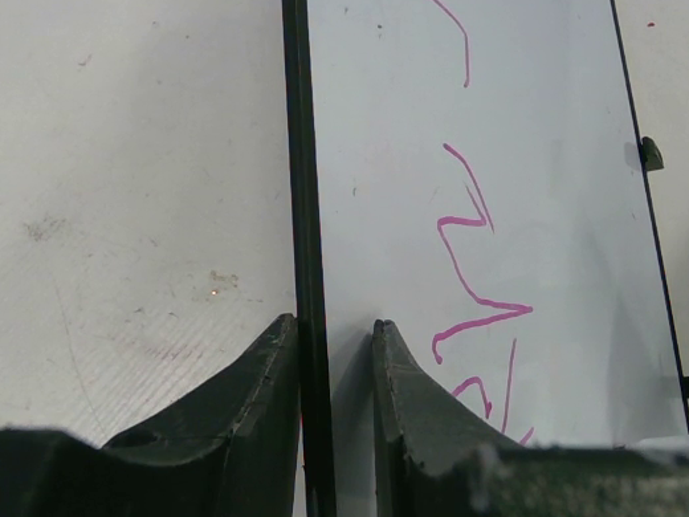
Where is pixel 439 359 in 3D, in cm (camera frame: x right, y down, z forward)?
(2.8, 2.9, 16.5)

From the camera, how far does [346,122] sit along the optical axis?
160 millimetres

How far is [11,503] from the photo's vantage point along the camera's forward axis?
3.2cm

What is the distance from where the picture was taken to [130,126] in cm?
32.8

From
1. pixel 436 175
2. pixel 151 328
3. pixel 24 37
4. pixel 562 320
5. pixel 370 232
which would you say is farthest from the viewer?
pixel 24 37

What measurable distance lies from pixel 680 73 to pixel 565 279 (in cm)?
29.8

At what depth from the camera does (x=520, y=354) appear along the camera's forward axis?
0.654 ft

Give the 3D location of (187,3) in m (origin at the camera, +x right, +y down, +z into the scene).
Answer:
(-0.096, -0.157, 0.355)

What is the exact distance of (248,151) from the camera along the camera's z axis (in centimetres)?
34.0

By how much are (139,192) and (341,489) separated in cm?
23.9

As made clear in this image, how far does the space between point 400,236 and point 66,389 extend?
210mm

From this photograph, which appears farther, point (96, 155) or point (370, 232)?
point (96, 155)

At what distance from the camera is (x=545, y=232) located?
232 millimetres

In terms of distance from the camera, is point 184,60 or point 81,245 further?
point 184,60

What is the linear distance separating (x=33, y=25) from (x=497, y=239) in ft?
0.959

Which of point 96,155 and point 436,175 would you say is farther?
point 96,155

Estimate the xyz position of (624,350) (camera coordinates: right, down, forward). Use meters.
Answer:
(0.134, 0.044, 0.270)

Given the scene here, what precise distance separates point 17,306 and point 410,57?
0.231 meters

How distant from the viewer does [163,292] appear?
310 mm

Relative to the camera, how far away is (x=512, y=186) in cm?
22.1

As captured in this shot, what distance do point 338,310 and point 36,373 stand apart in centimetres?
21.4

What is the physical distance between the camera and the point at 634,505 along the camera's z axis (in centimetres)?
3.1

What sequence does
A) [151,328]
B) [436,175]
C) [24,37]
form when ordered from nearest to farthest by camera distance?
[436,175], [151,328], [24,37]
